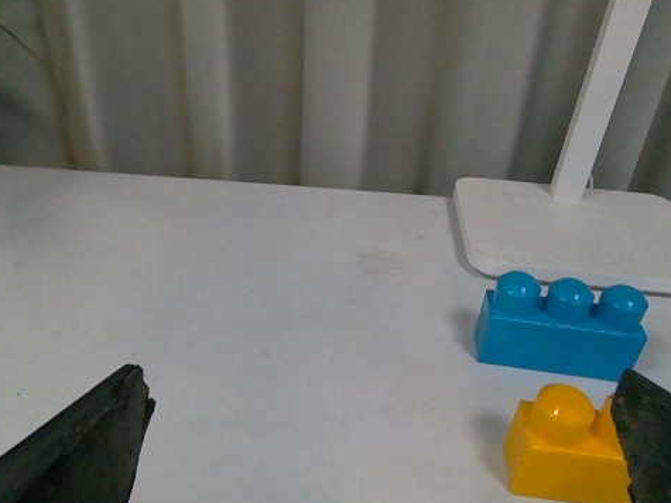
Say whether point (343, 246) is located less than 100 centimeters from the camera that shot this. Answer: yes
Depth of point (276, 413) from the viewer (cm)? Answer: It's roughly 31.9 centimeters from the lens.
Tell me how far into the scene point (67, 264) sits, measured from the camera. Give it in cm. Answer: It's roughly 43.6 centimeters from the lens.
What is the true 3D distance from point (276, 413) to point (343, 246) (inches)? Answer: Around 7.8 inches.
